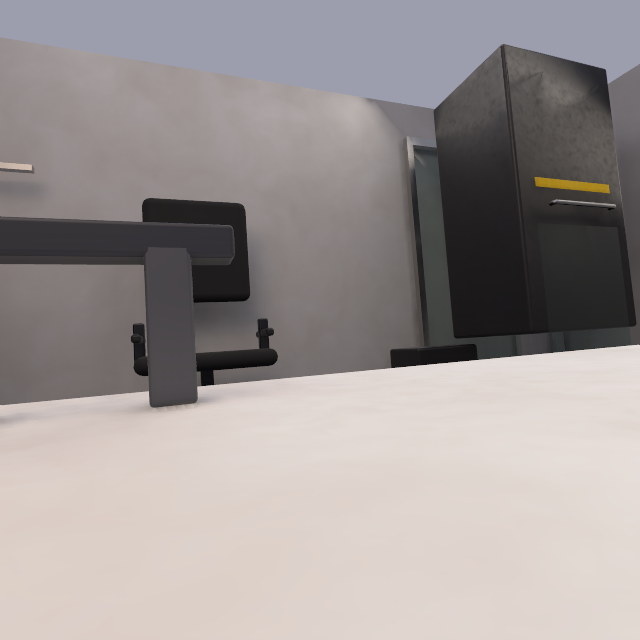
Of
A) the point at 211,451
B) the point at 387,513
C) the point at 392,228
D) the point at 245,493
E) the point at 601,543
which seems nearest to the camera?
the point at 601,543

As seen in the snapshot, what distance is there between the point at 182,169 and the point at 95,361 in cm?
124.9

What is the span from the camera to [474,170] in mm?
2313

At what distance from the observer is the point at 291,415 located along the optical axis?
1.045ft

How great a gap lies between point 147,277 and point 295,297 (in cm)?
217.8

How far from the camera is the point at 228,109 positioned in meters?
2.561

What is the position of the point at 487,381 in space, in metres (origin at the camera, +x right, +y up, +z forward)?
(0.194, -0.071, 0.457)

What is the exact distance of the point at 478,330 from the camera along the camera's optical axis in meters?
2.338

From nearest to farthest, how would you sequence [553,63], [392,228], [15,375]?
[15,375] → [553,63] → [392,228]

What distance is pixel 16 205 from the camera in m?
2.123

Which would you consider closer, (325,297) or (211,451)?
(211,451)

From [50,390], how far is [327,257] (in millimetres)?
1797

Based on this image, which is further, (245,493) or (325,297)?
(325,297)

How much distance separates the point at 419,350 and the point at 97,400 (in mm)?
2044

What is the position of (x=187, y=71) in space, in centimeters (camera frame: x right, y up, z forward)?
(-83.8, 157.1, 249.3)

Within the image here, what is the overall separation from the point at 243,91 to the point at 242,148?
15.49 inches

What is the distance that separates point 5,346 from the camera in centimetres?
205.4

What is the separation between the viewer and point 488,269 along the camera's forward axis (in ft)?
7.358

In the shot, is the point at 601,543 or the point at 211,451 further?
the point at 211,451

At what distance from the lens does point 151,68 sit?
242.1 cm

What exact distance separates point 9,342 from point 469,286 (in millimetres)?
2573

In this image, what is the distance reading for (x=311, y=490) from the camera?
15.0 cm

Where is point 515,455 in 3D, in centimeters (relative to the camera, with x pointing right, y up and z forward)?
(8.7, -6.0, 17.5)
